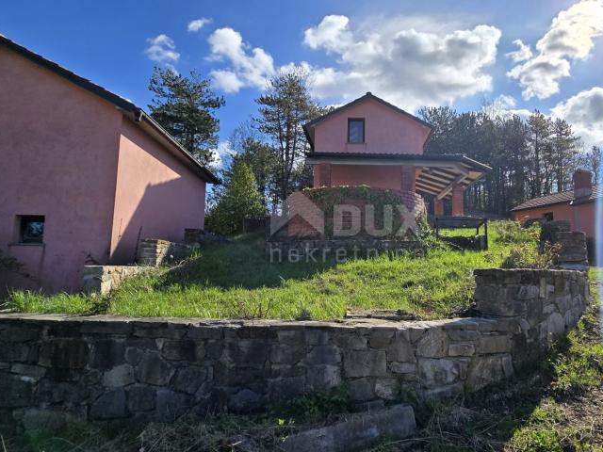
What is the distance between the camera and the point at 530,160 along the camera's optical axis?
3159 centimetres

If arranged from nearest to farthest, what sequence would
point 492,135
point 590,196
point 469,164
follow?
point 469,164 < point 590,196 < point 492,135

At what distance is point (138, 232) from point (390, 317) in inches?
300

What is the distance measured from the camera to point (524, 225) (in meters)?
11.9

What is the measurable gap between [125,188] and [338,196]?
15.6ft

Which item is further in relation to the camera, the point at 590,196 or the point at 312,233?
the point at 590,196

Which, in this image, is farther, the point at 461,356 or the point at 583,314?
the point at 583,314

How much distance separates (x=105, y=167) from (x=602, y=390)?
931 cm

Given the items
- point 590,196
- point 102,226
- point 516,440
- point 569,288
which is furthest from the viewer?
point 590,196

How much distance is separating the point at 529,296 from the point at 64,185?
8969 millimetres

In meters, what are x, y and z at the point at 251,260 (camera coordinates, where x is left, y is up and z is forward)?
(1.02, -0.72, 8.82)

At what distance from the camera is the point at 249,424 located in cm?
345

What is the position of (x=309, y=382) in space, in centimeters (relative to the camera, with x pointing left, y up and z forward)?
(-9, -138, 364)

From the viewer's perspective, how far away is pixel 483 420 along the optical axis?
336 cm

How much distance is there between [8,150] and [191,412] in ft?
27.2

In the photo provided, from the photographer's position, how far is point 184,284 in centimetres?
699

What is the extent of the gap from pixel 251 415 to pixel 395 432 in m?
1.24

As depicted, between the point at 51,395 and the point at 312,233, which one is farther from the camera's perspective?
the point at 312,233

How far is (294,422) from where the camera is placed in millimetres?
3379

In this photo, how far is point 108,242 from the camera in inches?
354

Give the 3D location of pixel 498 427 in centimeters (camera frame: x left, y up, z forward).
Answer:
(-165, -167, 325)

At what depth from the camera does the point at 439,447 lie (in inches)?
123

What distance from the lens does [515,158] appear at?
31.7 meters
